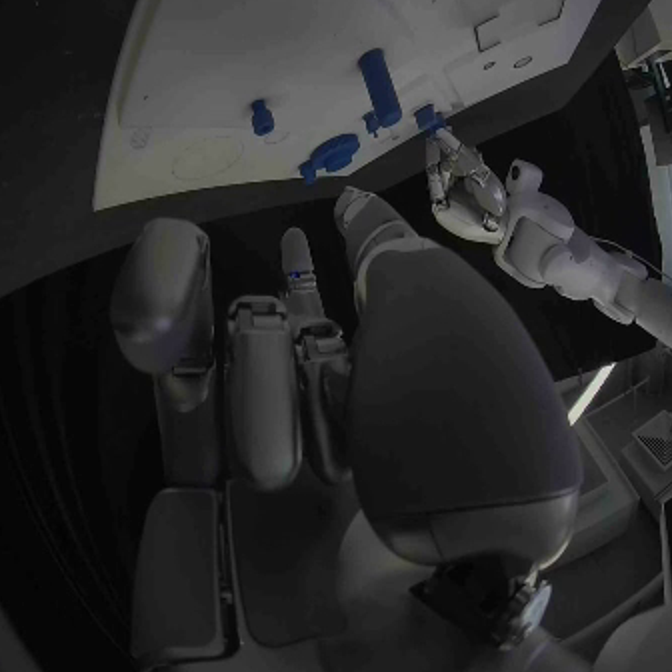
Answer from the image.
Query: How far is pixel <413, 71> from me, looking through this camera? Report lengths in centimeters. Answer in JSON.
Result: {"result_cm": 17.4}
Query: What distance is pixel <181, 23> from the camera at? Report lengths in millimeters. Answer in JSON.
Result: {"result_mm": 59}
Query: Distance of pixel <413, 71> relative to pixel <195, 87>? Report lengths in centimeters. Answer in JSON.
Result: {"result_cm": 17.8}
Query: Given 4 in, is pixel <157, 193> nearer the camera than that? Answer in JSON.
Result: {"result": false}
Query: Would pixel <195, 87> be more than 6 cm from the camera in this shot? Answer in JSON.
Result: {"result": true}
